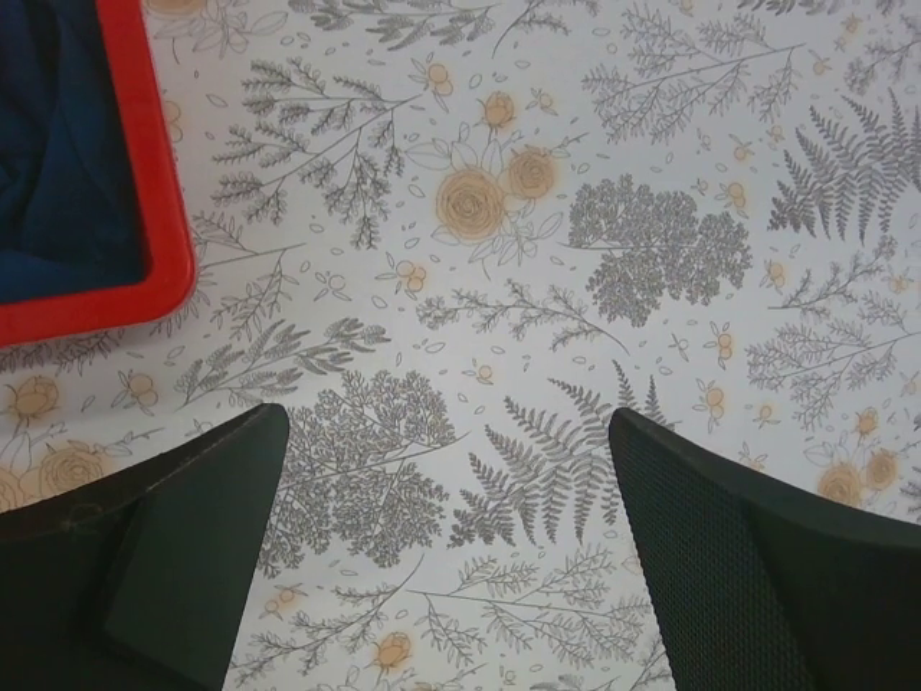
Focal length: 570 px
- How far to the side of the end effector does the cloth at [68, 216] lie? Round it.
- The horizontal offset in the image from the tool tip to the cloth at [68, 216] is 6 in left.
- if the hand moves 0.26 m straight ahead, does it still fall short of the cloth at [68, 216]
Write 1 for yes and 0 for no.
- 0
